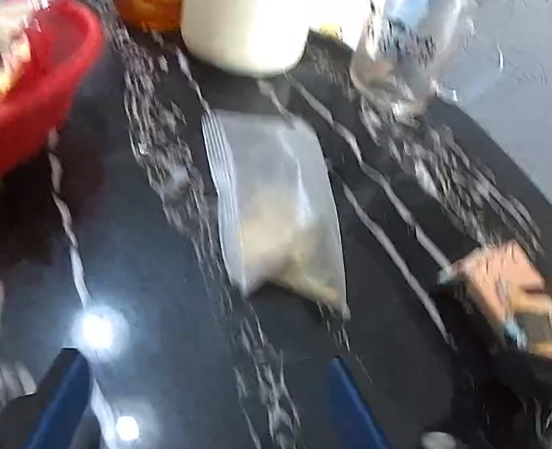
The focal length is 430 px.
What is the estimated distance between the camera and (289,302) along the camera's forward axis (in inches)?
7.15

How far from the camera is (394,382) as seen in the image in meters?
0.168

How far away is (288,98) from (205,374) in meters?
0.211

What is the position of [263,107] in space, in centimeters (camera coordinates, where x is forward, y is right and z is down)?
(28.2, -0.7, -7.8)

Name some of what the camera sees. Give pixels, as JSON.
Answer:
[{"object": "clear zip bag", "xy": [278, 206]}]

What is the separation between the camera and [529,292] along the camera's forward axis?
0.627 ft

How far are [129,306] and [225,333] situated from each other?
0.039 metres

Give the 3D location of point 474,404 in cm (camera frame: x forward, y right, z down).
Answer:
(16.9, 9.4, 7.9)

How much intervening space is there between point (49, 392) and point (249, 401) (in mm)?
80

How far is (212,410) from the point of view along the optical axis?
0.461 ft

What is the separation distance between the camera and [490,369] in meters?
0.184

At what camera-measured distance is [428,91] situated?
317mm

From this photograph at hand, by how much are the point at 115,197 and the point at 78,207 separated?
0.019 m

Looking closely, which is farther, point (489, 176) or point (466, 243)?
point (489, 176)

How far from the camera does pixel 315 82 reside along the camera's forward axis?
32.9 cm

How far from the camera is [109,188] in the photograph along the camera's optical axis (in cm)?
19.9

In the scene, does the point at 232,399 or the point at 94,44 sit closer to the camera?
the point at 232,399

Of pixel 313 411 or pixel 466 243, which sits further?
pixel 466 243
